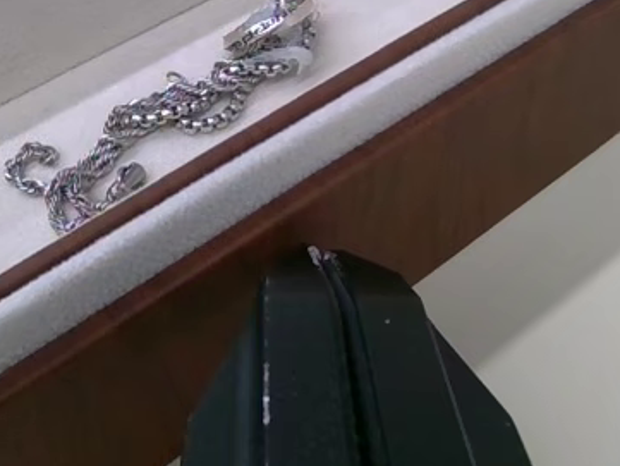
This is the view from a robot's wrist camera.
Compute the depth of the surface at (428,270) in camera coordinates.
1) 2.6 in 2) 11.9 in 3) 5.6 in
3)
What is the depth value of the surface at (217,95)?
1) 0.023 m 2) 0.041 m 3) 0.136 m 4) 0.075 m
3)
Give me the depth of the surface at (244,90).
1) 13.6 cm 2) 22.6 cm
1)
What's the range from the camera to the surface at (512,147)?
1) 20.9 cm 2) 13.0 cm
2)
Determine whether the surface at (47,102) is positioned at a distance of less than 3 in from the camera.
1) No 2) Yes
1)
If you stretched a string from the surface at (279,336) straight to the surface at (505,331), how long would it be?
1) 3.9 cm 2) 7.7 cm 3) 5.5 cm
2)
